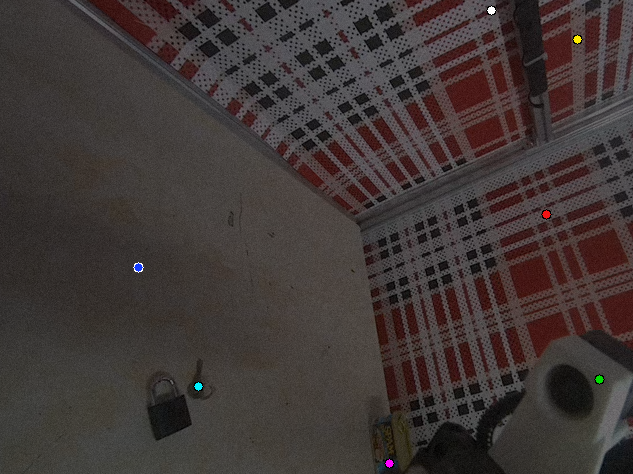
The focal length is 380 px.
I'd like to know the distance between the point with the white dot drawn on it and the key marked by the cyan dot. 23.1 inches.
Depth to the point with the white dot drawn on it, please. 20.8 inches.
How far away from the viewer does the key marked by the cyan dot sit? 16.8 inches.
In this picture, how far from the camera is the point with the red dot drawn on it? 27.8 inches.
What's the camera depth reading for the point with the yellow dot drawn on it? 22.0 inches.
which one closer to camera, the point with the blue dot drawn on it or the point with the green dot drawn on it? The point with the green dot drawn on it.
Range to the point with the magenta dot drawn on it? 23.5 inches.
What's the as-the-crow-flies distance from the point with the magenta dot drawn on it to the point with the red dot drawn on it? 21.3 inches.
